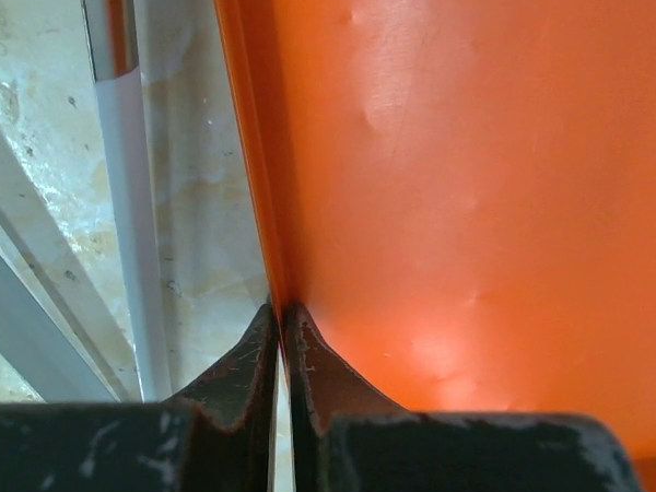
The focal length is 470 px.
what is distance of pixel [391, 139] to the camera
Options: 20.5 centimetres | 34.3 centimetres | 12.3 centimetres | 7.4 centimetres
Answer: 12.3 centimetres
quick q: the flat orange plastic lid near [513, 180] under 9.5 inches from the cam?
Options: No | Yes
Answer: Yes
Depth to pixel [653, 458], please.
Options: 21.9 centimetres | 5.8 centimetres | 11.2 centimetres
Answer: 21.9 centimetres
